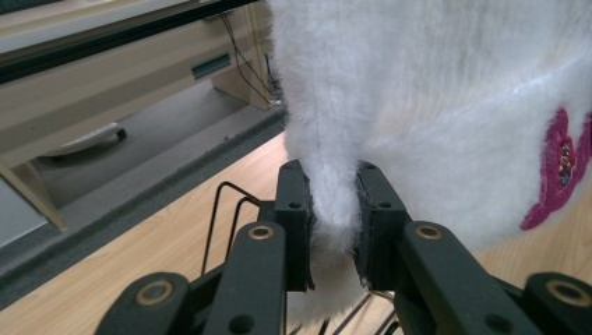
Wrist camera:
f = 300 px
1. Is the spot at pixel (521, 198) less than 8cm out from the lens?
no
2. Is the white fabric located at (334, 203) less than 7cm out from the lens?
no
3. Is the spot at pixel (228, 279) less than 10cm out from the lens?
yes
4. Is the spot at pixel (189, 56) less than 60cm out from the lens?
no
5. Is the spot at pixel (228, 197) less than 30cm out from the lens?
no
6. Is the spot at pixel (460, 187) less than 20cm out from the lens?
yes
